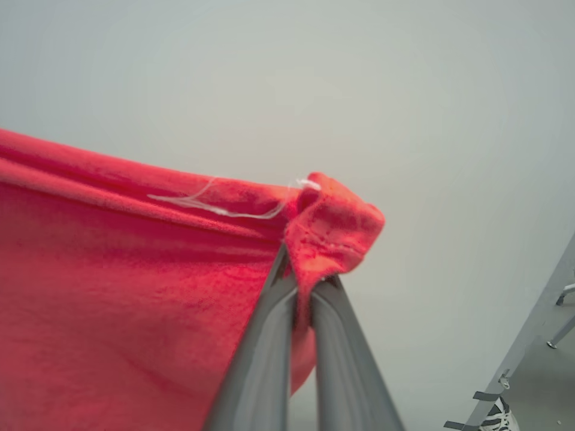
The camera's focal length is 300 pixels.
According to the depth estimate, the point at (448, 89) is 13.3 inches from the camera.
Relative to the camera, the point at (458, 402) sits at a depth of 20.5 inches.
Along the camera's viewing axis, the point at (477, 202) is 14.9 inches out.
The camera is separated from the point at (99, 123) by 17.4 inches.
